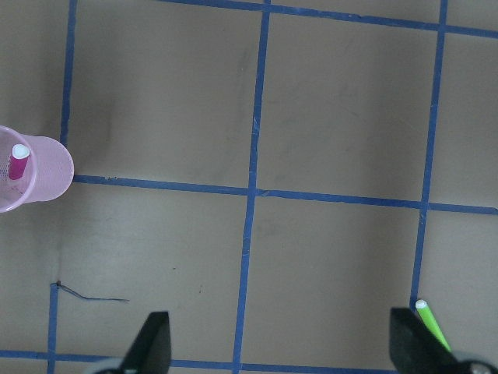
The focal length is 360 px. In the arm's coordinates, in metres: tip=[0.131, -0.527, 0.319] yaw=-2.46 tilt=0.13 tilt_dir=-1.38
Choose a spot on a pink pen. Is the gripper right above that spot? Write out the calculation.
Pink pen: at (19, 155)
Spot straight below the gripper: (246, 231)
Offset right in the image ≈ -0.225 m
Offset up in the image ≈ 0.096 m
Image right, in the arm's axes = (cos(yaw), sin(yaw)) = (cos(-2.46), sin(-2.46)) = (-0.777, -0.630)
Image up, in the arm's axes = (-sin(yaw), cos(yaw)) = (0.630, -0.777)
Move = offset right * image right + offset up * image up = -0.225 * (-0.777, -0.630) + 0.096 * (0.630, -0.777) = (0.235, 0.067) m
Target = tip + move = (0.131, -0.527) + (0.235, 0.067) = (0.366, -0.460) m
Length of the move = sqrt(0.235^2 + 0.067^2) = 0.244 m
Lined up (within 0.02 m)? 0.244 >= 0.02, so no
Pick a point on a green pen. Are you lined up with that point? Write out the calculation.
Green pen: at (424, 311)
Spot straight below the gripper: (246, 231)
Offset right in the image ≈ 0.242 m
Offset up in the image ≈ -0.116 m
Image right, in the arm's axes = (cos(yaw), sin(yaw)) = (cos(-2.46), sin(-2.46)) = (-0.777, -0.630)
Image up, in the arm's axes = (-sin(yaw), cos(yaw)) = (0.630, -0.777)
Move = offset right * image right + offset up * image up = 0.242 * (-0.777, -0.630) + (-0.116) * (0.630, -0.777) = (-0.261, -0.062) m
Target = tip + move = (0.131, -0.527) + (-0.261, -0.062) = (-0.130, -0.589) m
Length of the move = sqrt((-0.261)^2 + (-0.062)^2) = 0.268 m
Lined up (within 0.02 m)? 0.268 >= 0.02, so no
